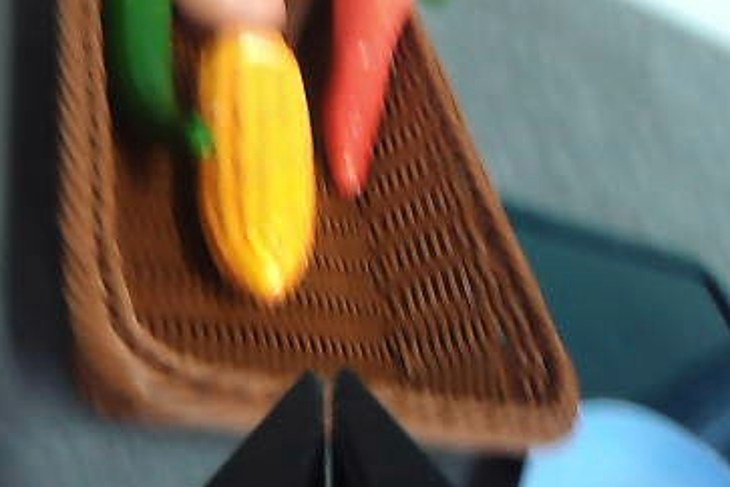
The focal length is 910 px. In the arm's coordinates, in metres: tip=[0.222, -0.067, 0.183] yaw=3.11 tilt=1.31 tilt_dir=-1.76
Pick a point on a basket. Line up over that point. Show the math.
Basket: pixel (465, 337)
Spot straight below the gripper: below the picture
Error right in the picture: about 0.139 m
Error up in the picture: about 0.171 m
Picture right, in the arm's axes = (cos(yaw), sin(yaw)) = (cos(3.11), sin(3.11)) = (-1.000, 0.032)
Picture up, in the arm's axes = (-sin(yaw), cos(yaw)) = (-0.032, -1.000)
Move = error right * picture right + error up * picture up = 0.139 * (-1.000, 0.032) + 0.171 * (-0.032, -1.000) = (-0.144, -0.167) m
Goal = tip + move = (0.222, -0.067) + (-0.144, -0.167) = (0.078, -0.234) m
Length of the move = sqrt((-0.144)^2 + (-0.167)^2) = 0.221 m
Lined up to begin with (within 0.02 m)? 0.221 >= 0.02, so no
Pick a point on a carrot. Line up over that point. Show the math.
Carrot: pixel (365, 35)
Spot straight below the gripper: below the picture
Error right in the picture: about 0.075 m
Error up in the picture: about 0.313 m
Picture right, in the arm's axes = (cos(yaw), sin(yaw)) = (cos(3.11), sin(3.11)) = (-1.000, 0.032)
Picture up, in the arm's axes = (-sin(yaw), cos(yaw)) = (-0.032, -1.000)
Move = error right * picture right + error up * picture up = 0.075 * (-1.000, 0.032) + 0.313 * (-0.032, -1.000) = (-0.085, -0.311) m
Goal = tip + move = (0.222, -0.067) + (-0.085, -0.311) = (0.137, -0.378) m
Length of the move = sqrt((-0.085)^2 + (-0.311)^2) = 0.322 m
Lined up to begin with (within 0.02 m)? 0.322 >= 0.02, so no
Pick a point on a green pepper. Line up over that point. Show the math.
Green pepper: pixel (147, 27)
Spot straight below the gripper: below the picture
Error right in the picture: about -0.021 m
Error up in the picture: about 0.254 m
Picture right, in the arm's axes = (cos(yaw), sin(yaw)) = (cos(3.11), sin(3.11)) = (-1.000, 0.032)
Picture up, in the arm's axes = (-sin(yaw), cos(yaw)) = (-0.032, -1.000)
Move = error right * picture right + error up * picture up = -0.021 * (-1.000, 0.032) + 0.254 * (-0.032, -1.000) = (0.013, -0.255) m
Goal = tip + move = (0.222, -0.067) + (0.013, -0.255) = (0.235, -0.322) m
Length of the move = sqrt(0.013^2 + (-0.255)^2) = 0.255 m
Lined up to begin with (within 0.02 m)? 0.255 >= 0.02, so no
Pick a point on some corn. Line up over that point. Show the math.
Corn: pixel (256, 166)
Spot straight below the gripper: below the picture
Error right in the picture: about 0.029 m
Error up in the picture: about 0.184 m
Picture right, in the arm's axes = (cos(yaw), sin(yaw)) = (cos(3.11), sin(3.11)) = (-1.000, 0.032)
Picture up, in the arm's axes = (-sin(yaw), cos(yaw)) = (-0.032, -1.000)
Move = error right * picture right + error up * picture up = 0.029 * (-1.000, 0.032) + 0.184 * (-0.032, -1.000) = (-0.035, -0.183) m
Goal = tip + move = (0.222, -0.067) + (-0.035, -0.183) = (0.187, -0.250) m
Length of the move = sqrt((-0.035)^2 + (-0.183)^2) = 0.186 m
Lined up to begin with (within 0.02 m)? 0.186 >= 0.02, so no
